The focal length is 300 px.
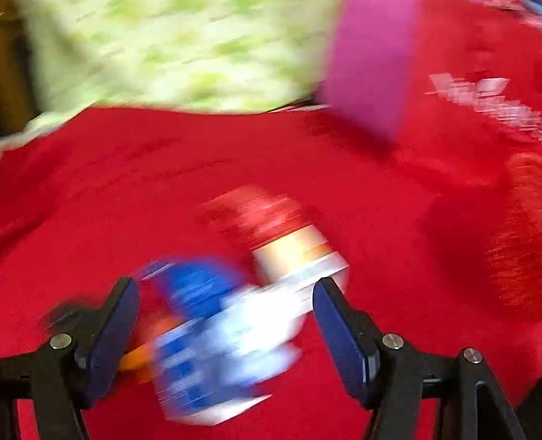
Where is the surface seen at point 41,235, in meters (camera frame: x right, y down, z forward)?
(-0.374, 0.032, 0.389)

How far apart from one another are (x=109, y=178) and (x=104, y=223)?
0.423 feet

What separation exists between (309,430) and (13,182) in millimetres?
620

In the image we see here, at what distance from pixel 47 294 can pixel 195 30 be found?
0.84 m

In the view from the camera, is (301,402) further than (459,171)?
No

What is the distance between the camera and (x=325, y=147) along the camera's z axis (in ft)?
1.92

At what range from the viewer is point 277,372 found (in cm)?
26.1

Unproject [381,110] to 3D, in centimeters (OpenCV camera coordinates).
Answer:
(23.5, -22.1, 56.5)

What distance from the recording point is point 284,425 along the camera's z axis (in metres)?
0.22

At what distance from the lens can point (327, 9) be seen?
68.3 centimetres

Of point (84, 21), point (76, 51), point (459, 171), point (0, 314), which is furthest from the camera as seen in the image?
point (76, 51)

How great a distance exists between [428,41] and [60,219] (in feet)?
2.20

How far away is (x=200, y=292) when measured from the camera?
0.880 feet

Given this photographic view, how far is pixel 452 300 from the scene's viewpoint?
1.027 feet

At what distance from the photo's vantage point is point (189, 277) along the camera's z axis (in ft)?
0.91

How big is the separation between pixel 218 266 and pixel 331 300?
210mm

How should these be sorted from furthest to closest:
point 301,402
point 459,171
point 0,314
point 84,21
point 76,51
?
point 76,51, point 84,21, point 459,171, point 0,314, point 301,402

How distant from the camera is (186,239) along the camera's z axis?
15.63 inches

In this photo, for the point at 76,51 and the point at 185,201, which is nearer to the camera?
the point at 185,201

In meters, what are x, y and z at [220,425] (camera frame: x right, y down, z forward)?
(-0.037, 0.186, 0.221)

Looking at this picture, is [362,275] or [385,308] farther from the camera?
[362,275]

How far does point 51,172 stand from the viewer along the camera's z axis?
0.47 meters
